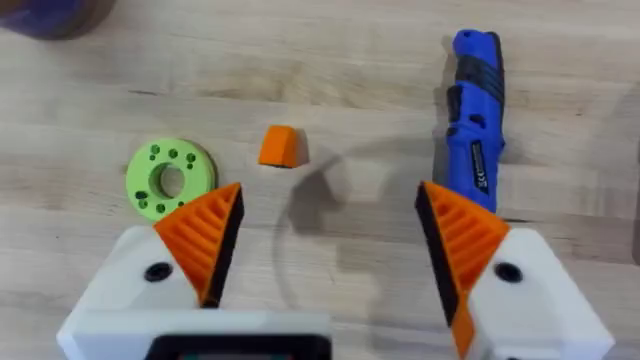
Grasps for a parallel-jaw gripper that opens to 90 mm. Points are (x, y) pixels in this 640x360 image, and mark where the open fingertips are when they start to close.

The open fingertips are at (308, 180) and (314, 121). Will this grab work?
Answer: No

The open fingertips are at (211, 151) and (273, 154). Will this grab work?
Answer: No

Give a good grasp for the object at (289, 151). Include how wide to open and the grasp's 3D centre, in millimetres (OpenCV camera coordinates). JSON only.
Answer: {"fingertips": [[254, 144], [303, 145]], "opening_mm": 44, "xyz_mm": [-41, -27, 332]}

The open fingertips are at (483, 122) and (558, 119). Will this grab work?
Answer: No

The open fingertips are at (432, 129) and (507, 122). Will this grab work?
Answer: Yes

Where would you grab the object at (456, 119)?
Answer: [[434, 118], [508, 119]]

